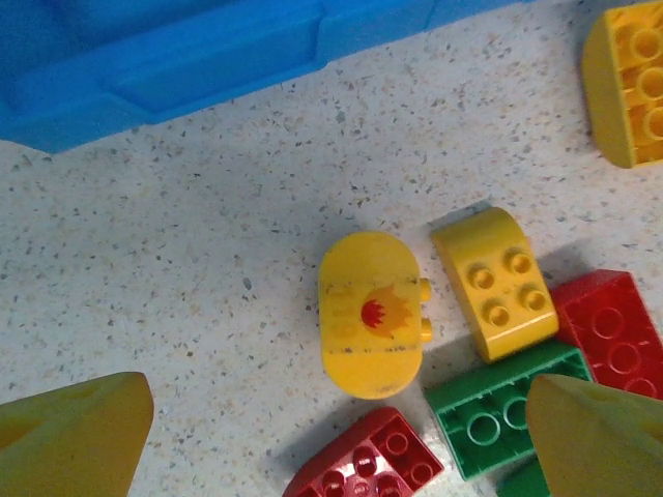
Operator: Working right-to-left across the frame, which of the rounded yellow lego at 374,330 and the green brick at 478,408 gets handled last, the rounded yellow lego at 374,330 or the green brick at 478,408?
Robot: the rounded yellow lego
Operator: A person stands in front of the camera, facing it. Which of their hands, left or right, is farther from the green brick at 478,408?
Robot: right
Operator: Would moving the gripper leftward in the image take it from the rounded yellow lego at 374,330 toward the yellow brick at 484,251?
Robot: no
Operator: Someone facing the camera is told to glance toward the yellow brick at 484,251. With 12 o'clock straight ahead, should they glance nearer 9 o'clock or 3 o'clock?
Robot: 9 o'clock
